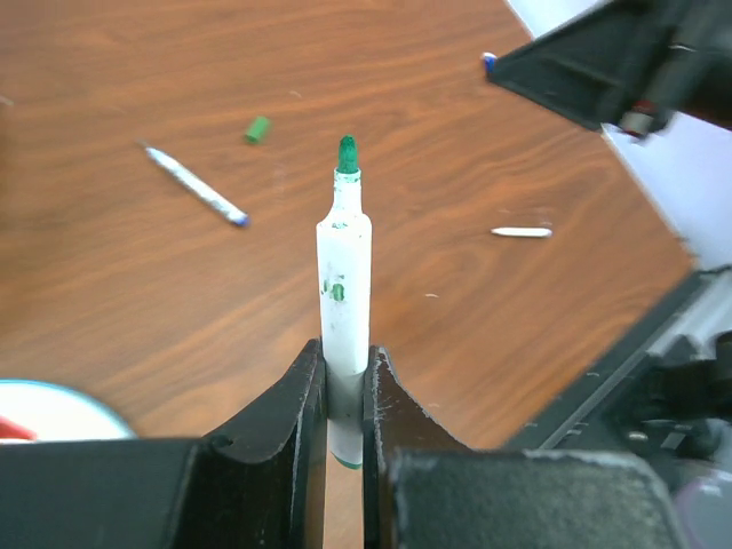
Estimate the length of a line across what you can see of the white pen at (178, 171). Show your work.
True size ≈ 12.6 cm
Endpoints: (138, 141), (246, 224)
Size in pixels = √((246 − 138)² + (224 − 141)²) = 136 px
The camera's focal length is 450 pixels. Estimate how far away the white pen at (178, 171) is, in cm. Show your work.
Depth = focal length × true size ÷ size in pixels = 450 × 12.6 ÷ 136 = 41.7 cm
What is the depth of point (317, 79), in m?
0.517
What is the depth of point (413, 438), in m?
0.076
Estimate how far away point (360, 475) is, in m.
0.378
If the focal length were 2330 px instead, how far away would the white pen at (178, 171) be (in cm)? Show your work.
Depth = focal length × true size ÷ size in pixels = 2330 × 12.6 ÷ 136 = 215.9 cm
